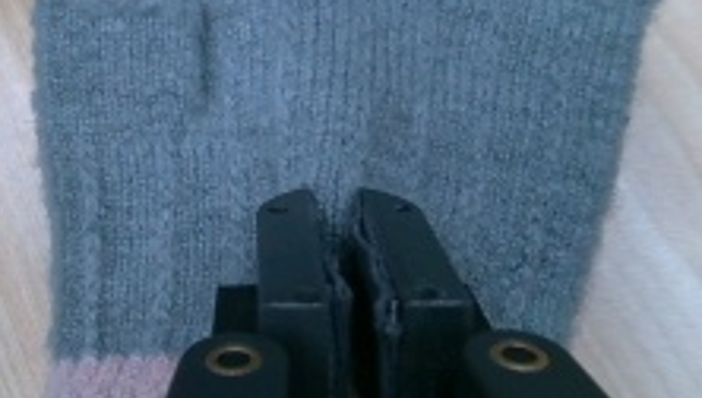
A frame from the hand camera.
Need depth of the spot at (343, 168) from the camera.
12.4 cm
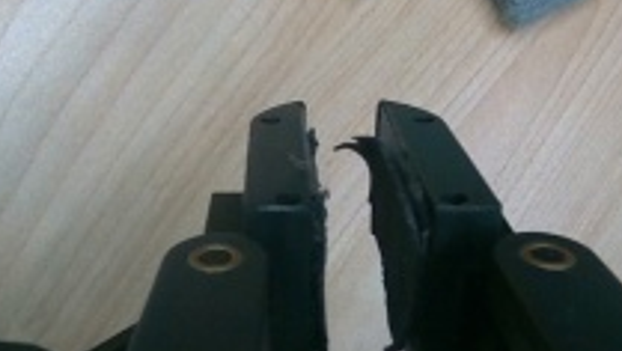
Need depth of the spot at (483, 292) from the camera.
8.2 cm
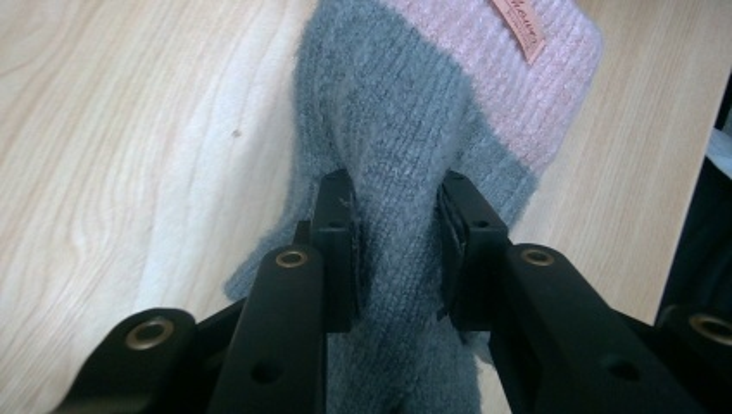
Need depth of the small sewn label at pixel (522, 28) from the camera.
11.8 cm
